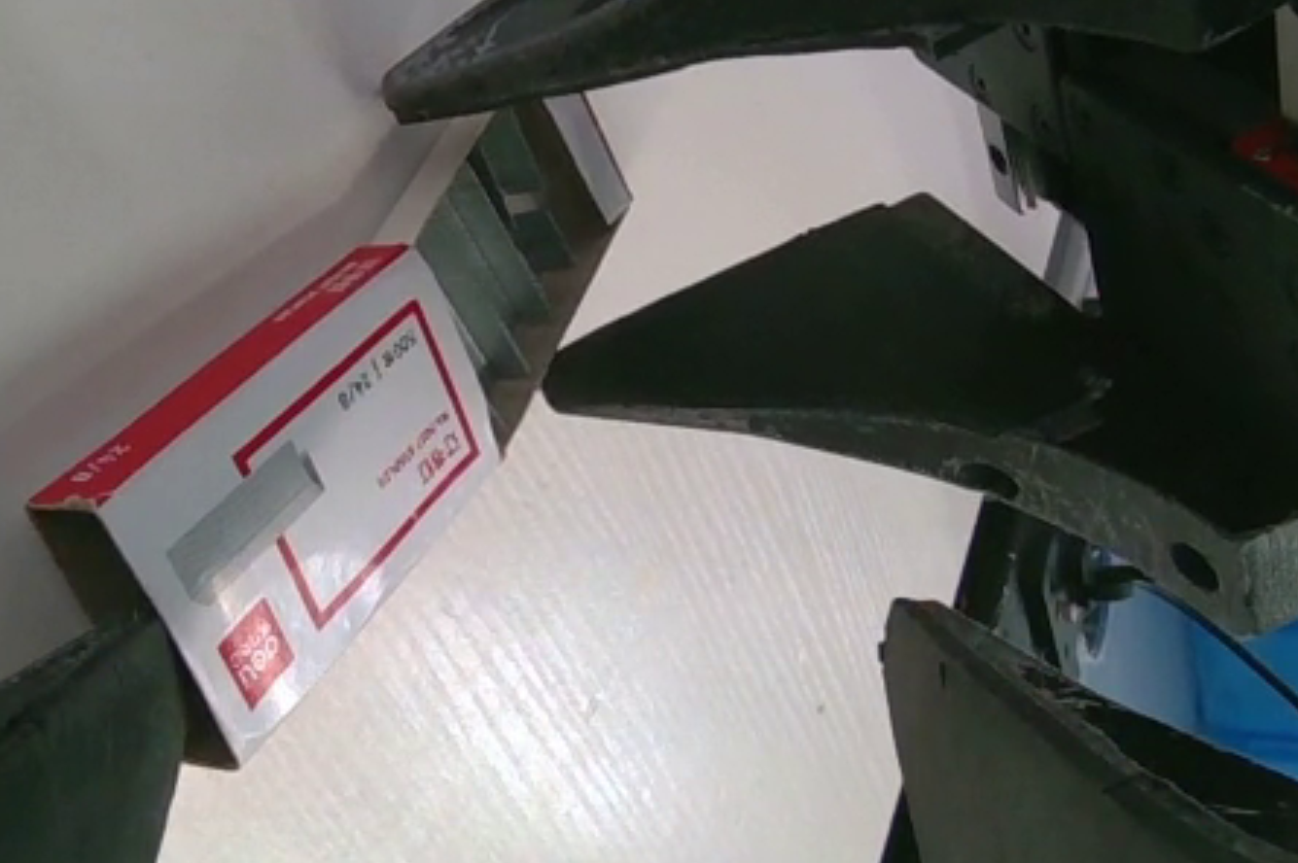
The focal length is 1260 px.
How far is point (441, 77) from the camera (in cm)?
17.8
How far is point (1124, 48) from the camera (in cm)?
15.3
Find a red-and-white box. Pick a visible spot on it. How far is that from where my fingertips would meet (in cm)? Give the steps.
Where the fingertips would meet: at (534, 633), depth ≈ 14.9 cm
Red-and-white box: at (272, 491), depth ≈ 15.8 cm
Ahead = object depth - fingertip depth = 15.8 - 14.9 = 0.9 cm
Right of the fingertips ≈ -3.3 cm
Down from the fingertips ≈ -1.7 cm
Total distance = √(ahead² + right² + down²) = √(0.9² + (-3.3)² + (-1.7)²) = 3.8 cm
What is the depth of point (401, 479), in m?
0.179
